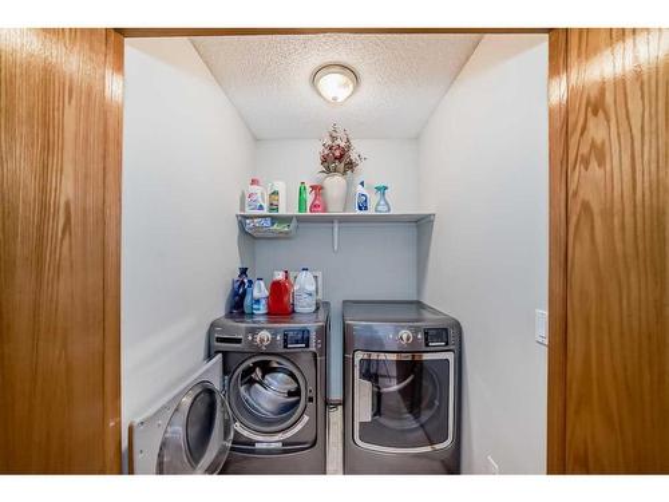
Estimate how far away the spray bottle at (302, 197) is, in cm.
215.8
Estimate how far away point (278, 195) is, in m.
2.08
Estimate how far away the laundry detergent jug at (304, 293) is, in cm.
202.5
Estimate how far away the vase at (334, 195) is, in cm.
222.5
